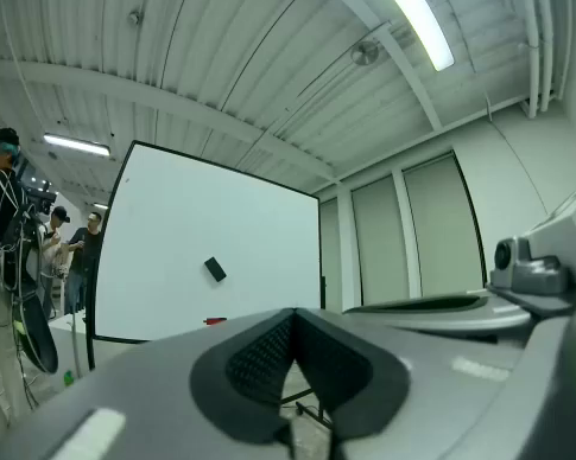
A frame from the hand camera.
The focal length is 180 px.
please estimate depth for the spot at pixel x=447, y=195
1.50 metres.

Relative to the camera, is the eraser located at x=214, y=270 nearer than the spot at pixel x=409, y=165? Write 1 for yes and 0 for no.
1

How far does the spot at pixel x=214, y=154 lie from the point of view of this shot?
2.22 metres.

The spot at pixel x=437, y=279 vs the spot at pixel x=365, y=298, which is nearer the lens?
The spot at pixel x=437, y=279.

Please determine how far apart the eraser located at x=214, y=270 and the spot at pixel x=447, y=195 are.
2.22 metres.

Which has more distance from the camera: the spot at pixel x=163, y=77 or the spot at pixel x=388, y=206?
The spot at pixel x=388, y=206.

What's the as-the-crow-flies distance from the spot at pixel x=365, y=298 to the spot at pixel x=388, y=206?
1.18 metres.

